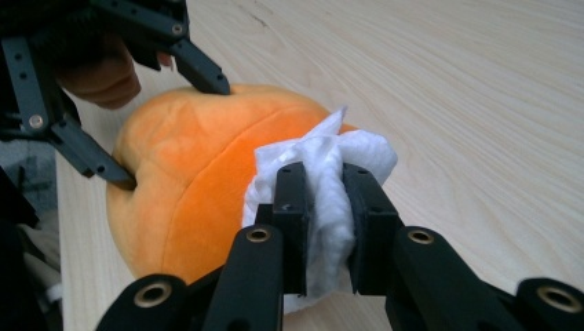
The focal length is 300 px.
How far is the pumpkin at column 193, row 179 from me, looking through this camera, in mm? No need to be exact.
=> 123
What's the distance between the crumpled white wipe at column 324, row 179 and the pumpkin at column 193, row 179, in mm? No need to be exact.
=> 60
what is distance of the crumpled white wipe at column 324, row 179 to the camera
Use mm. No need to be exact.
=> 91
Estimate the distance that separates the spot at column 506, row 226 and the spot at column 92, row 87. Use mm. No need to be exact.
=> 273
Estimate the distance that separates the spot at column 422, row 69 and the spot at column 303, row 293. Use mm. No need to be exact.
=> 283
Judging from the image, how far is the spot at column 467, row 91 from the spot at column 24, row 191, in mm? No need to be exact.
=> 1542
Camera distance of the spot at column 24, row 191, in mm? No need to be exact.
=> 1187
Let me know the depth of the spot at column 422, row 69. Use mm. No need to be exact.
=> 293
